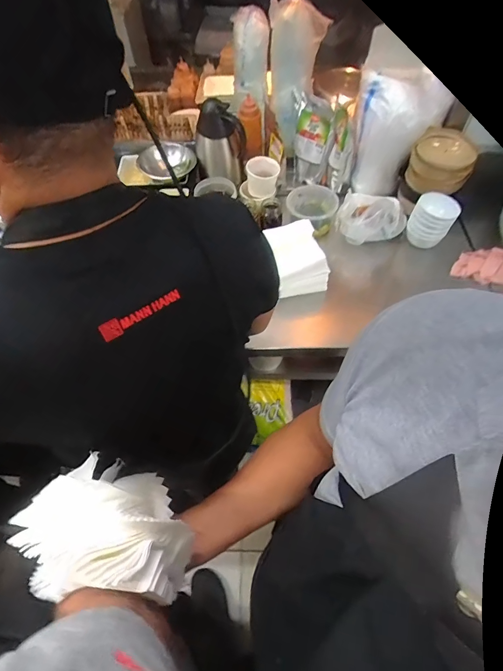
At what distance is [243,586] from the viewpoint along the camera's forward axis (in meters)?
1.30

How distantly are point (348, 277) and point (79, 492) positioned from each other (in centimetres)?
89.9

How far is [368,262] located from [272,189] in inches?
13.77

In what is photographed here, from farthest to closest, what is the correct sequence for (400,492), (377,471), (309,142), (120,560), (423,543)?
(309,142) > (120,560) > (377,471) > (400,492) > (423,543)

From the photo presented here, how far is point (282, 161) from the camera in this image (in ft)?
3.63

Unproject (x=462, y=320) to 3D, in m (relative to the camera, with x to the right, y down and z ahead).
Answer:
(0.147, -0.011, 0.255)

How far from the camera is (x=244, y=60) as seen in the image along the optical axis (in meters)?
0.93

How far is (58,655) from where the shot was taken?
239 mm

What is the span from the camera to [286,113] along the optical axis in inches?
41.68

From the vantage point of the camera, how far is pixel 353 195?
1.03 meters

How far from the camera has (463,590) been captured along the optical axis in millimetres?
187

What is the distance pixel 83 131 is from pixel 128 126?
0.95m

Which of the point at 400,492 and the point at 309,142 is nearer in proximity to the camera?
the point at 400,492

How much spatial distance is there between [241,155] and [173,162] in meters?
0.22

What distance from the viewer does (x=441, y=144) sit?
0.95 m

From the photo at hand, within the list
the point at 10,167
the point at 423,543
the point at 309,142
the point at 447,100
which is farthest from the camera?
the point at 309,142

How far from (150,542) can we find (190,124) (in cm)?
109.7

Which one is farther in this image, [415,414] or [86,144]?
[86,144]

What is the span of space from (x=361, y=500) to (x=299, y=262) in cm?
80.0

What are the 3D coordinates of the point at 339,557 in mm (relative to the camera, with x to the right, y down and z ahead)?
(67, 168, 278)

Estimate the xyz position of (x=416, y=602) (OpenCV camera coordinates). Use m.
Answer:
(0.094, 0.152, 0.209)

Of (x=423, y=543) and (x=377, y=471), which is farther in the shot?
(x=377, y=471)

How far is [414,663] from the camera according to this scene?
19.5 centimetres
